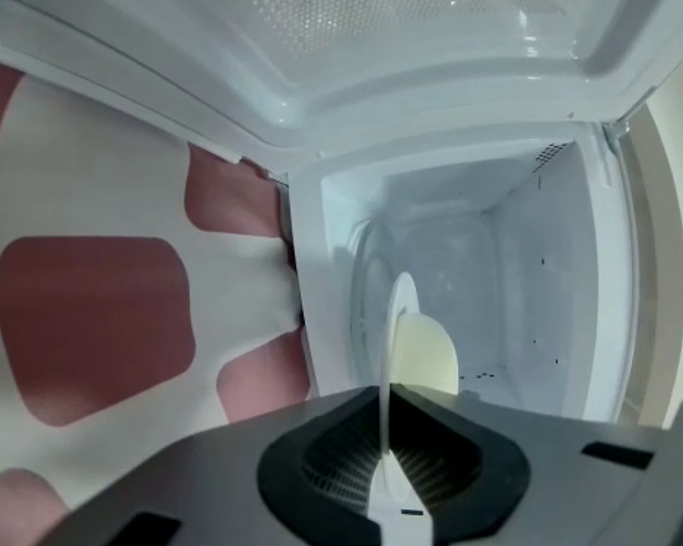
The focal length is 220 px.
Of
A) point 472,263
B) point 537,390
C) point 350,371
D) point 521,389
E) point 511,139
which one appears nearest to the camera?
point 511,139

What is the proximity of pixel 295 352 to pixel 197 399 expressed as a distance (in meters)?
0.087

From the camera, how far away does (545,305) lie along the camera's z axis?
179 millimetres

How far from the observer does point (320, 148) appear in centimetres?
12.2

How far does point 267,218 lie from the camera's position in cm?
16.5

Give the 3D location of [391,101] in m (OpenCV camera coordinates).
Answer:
(0.021, -0.081, 0.086)

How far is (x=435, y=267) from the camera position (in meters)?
0.353

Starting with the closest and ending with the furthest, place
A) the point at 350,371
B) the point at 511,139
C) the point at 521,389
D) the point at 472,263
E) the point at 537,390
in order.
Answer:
the point at 511,139 < the point at 350,371 < the point at 537,390 < the point at 521,389 < the point at 472,263

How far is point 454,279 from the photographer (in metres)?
0.341

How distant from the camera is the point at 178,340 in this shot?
0.317ft

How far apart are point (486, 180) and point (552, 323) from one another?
17.3 cm

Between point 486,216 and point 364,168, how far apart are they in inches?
10.89

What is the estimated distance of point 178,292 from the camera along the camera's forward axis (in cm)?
10.1

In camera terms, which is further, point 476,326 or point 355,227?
point 476,326

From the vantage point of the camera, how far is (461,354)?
1.108 feet

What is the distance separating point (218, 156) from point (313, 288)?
10.4 cm

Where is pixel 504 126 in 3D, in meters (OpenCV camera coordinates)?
(0.088, -0.085, 0.090)

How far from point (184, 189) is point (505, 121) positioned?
178mm

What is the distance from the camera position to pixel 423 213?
0.328m

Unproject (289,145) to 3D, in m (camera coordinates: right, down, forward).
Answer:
(-0.031, -0.072, 0.116)

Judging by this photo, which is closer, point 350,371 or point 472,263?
point 350,371

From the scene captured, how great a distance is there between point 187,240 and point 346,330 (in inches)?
4.54

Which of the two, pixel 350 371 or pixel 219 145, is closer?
pixel 219 145
